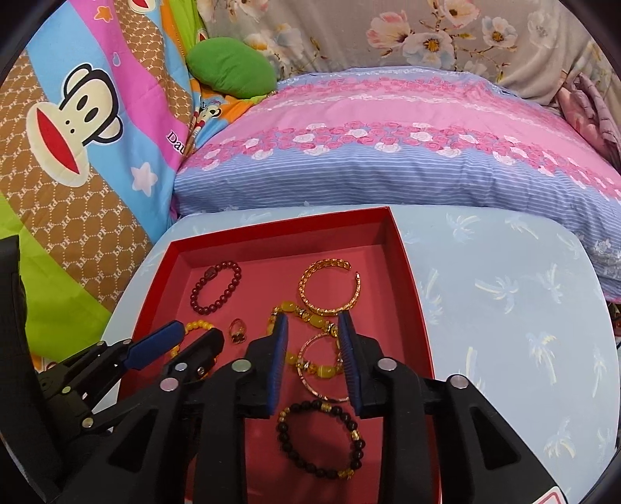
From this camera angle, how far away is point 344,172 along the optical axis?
1.006 feet

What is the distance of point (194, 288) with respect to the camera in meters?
0.246

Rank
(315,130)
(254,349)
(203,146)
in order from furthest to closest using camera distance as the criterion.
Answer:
(203,146), (315,130), (254,349)

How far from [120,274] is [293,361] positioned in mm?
297

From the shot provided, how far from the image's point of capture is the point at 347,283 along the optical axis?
22.0 centimetres

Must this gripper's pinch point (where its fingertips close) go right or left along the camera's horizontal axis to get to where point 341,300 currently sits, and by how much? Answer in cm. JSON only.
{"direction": "right", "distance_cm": 2.5}

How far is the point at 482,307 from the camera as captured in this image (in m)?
0.171

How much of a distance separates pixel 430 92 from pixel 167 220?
0.748 metres

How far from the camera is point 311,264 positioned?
241 millimetres

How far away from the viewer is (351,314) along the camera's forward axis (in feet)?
0.653

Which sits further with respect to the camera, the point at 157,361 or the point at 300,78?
the point at 300,78

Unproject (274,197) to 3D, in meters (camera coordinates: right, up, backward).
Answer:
(-0.056, 0.096, -0.356)

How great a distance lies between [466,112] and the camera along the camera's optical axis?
0.383 meters

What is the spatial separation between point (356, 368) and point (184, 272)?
249 millimetres

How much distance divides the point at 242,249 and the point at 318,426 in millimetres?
185

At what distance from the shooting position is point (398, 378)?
0.068m

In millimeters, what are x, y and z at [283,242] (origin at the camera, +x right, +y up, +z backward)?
(-28, 18, -239)

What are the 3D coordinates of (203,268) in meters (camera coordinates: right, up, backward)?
(-0.129, -0.009, -0.269)

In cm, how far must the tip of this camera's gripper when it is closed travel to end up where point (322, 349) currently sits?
6.6

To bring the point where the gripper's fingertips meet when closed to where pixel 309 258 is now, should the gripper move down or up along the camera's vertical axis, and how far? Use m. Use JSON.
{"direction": "up", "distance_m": 0.039}

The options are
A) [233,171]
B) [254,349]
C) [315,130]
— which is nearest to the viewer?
[254,349]

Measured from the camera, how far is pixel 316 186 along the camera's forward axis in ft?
1.082

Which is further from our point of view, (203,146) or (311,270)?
(203,146)

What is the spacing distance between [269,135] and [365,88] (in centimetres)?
39.0

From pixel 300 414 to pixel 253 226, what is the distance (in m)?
0.171

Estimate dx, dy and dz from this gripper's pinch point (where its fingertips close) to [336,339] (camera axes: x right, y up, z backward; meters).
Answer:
(0.019, -0.026, -0.054)

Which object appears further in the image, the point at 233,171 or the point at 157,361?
the point at 233,171
